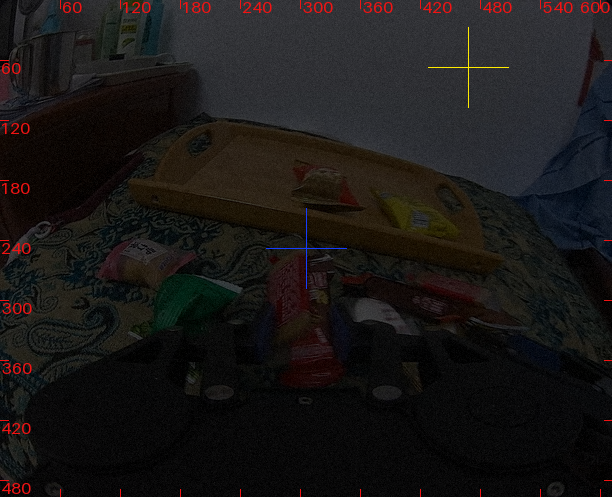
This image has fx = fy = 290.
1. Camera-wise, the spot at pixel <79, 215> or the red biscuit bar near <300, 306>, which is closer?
red biscuit bar near <300, 306>
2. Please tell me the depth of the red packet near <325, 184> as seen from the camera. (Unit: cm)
25.3
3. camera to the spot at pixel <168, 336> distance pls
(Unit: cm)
8.4
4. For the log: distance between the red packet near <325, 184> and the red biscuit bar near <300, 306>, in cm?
14.1
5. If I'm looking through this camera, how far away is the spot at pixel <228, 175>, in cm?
31.2
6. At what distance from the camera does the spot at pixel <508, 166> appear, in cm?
62.4
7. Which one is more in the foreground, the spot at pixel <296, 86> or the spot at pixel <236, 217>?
spot at pixel <236, 217>
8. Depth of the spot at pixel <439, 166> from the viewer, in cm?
65.4
